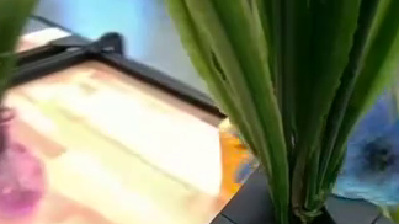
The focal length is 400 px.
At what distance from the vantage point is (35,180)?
0.431 metres

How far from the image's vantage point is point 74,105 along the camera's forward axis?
626 millimetres

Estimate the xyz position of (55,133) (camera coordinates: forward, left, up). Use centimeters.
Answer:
(56.5, 18.8, -2.9)

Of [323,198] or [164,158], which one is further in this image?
[164,158]

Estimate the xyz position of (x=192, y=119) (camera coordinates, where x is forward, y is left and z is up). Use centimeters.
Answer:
(59.7, 0.8, -1.0)

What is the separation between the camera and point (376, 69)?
69mm

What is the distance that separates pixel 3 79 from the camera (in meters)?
0.375

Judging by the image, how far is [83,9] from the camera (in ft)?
11.222

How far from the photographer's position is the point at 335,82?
0.070 meters

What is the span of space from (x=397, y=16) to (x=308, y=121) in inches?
0.97

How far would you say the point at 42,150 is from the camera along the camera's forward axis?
1.752ft

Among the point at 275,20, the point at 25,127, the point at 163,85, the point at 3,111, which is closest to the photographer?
the point at 275,20

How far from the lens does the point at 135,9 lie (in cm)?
346.4

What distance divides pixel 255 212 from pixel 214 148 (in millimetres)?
462

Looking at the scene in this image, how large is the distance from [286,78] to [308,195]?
2.6 cm
